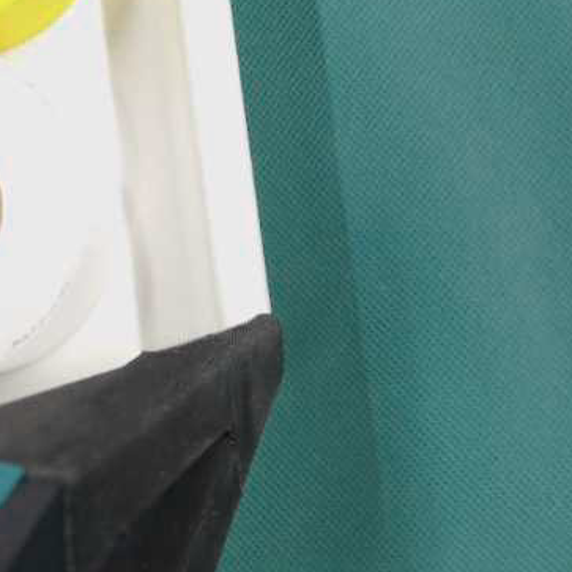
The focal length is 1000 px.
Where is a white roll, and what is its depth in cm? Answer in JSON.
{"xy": [26, 290], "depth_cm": 21.6}
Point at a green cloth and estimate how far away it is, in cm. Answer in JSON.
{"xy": [533, 137], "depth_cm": 22.7}
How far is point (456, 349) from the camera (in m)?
0.225
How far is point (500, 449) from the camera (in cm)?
22.3
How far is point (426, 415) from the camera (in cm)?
22.5
